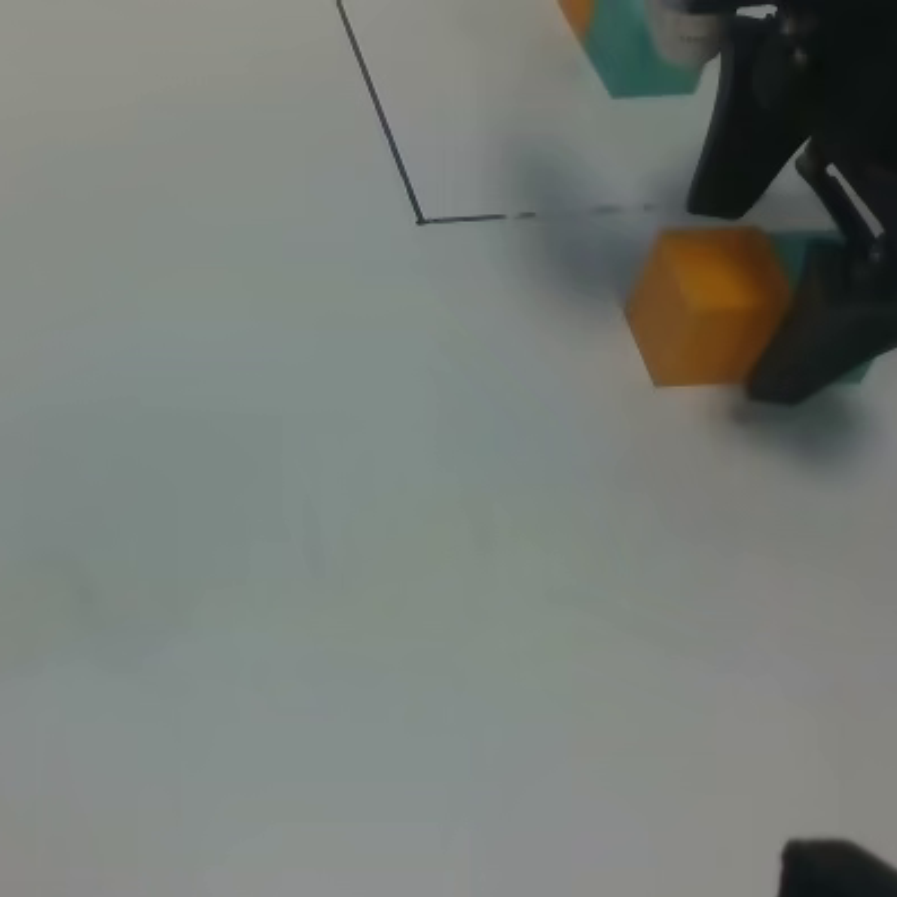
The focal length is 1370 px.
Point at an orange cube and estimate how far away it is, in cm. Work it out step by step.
Pixel: (706, 310)
Endpoints: (706, 232), (713, 383)
Span in pixels = √((713 − 706)² + (383 − 232)²) = 151 px
Actual span ≈ 5.3 cm
Distance from the camera = focal length × actual span ÷ span in pixels = 1370 × 5.3 ÷ 151 = 48.1 cm
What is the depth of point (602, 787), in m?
0.39
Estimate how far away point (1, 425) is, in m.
0.45
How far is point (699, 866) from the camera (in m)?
0.38
